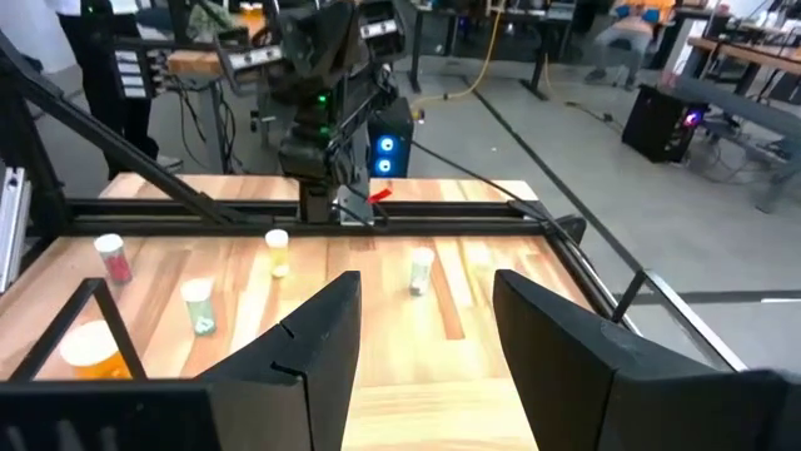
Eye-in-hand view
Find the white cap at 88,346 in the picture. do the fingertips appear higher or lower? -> higher
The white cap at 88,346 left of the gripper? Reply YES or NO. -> YES
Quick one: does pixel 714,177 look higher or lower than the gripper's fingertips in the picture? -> higher
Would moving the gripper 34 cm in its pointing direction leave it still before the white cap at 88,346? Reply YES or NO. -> NO
